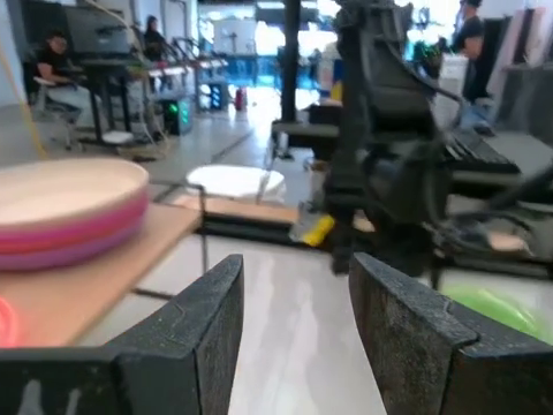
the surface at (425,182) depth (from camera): 0.351 meters.
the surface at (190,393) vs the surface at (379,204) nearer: The surface at (190,393).
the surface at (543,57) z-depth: 4.215 meters.
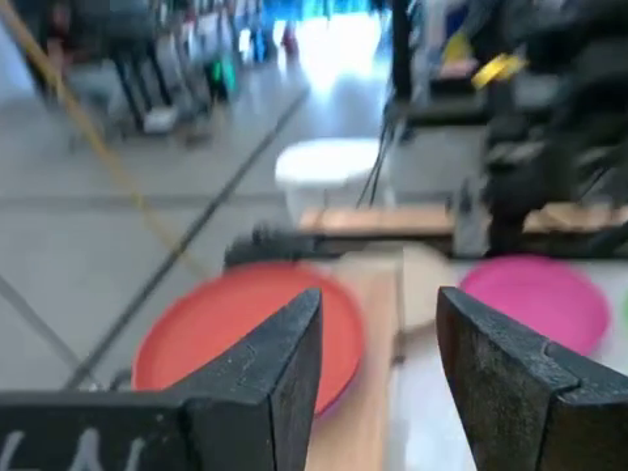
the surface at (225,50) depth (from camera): 4.759 meters.
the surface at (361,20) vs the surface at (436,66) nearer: The surface at (436,66).
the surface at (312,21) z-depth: 5.009 meters.
